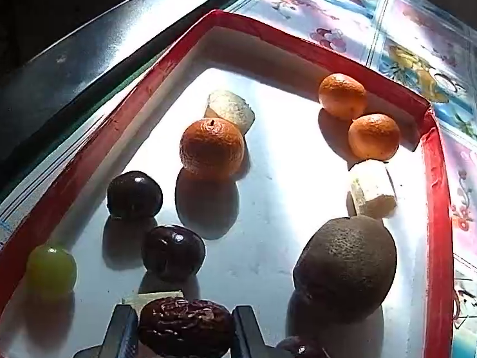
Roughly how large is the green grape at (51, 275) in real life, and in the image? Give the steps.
Actual size: about 2.4 cm
Edges: (51, 244), (51, 299)
Apparent size = 299 - 244 = 55 px
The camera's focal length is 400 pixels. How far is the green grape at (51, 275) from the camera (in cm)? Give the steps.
Distance from the camera = focal length * actual size / apparent size = 400 * 2.4 / 55 = 17.5 cm
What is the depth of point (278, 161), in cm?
24.2
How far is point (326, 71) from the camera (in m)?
0.29
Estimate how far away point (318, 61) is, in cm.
29.0
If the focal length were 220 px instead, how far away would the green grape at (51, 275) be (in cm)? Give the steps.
Distance from the camera = focal length * actual size / apparent size = 220 * 2.4 / 55 = 9.6 cm
